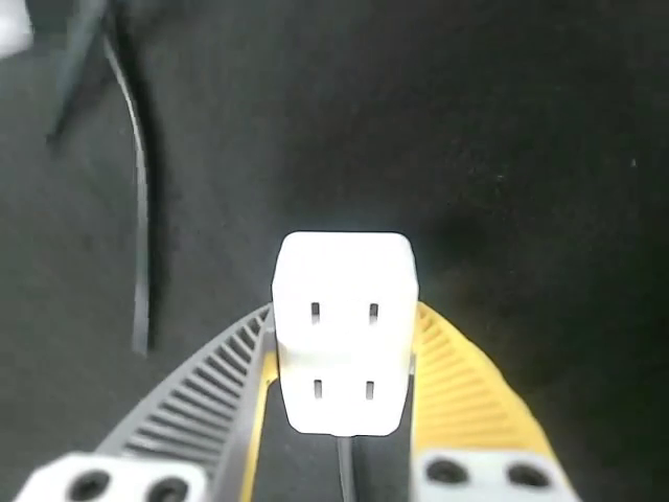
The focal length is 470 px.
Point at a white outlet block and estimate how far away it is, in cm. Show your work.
Pixel: (345, 288)
Edge pixels: (277, 334), (412, 334)
Apparent span = 412 − 277 = 135 px
Real span ≈ 3.2 cm
Depth = focal length × real span / apparent span = 470 × 3.2 / 135 = 11.1 cm
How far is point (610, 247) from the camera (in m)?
0.134
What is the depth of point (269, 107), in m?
0.133
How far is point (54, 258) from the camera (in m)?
0.151
